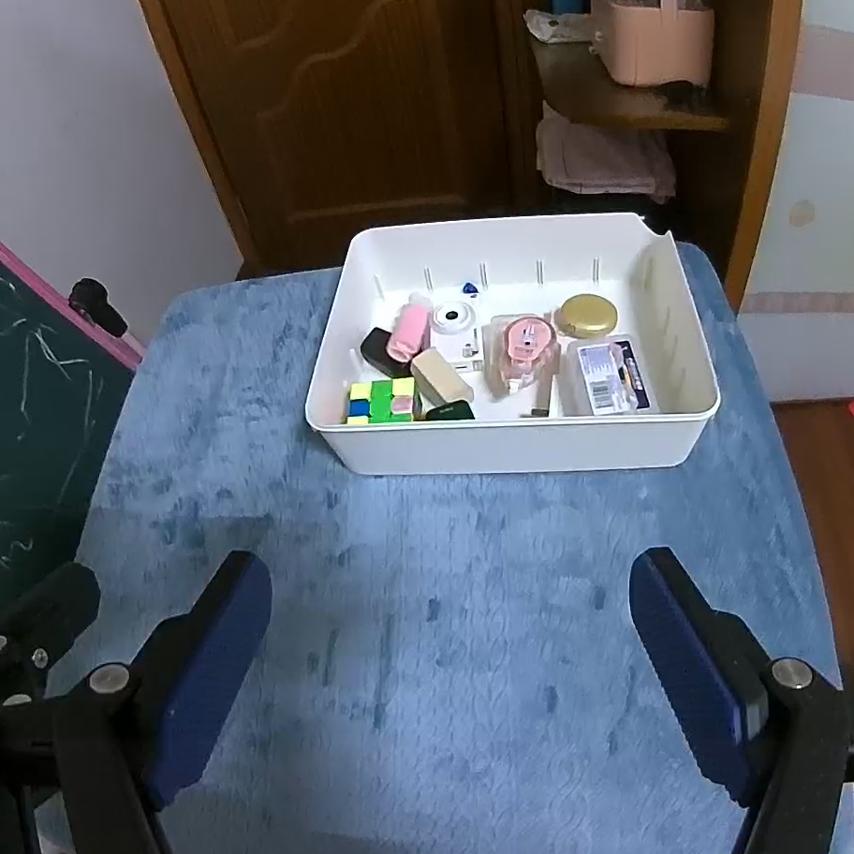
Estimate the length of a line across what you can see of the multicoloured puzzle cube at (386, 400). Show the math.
True size ~ 5.5 cm
Edges: (347, 403), (413, 399)
Apparent size = sqrt((413 - 347)**2 + (403 - 399)**2) = 66 px
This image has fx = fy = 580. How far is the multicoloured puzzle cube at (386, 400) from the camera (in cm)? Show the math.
Depth = focal length * true size / apparent size = 580 * 5.5 / 66 = 48.3 cm
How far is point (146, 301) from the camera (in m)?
1.212
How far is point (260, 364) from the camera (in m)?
0.589
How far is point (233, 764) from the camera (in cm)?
34.9
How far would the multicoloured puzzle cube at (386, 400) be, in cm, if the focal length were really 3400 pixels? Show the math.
Depth = focal length * true size / apparent size = 3400 * 5.5 / 66 = 283.3 cm
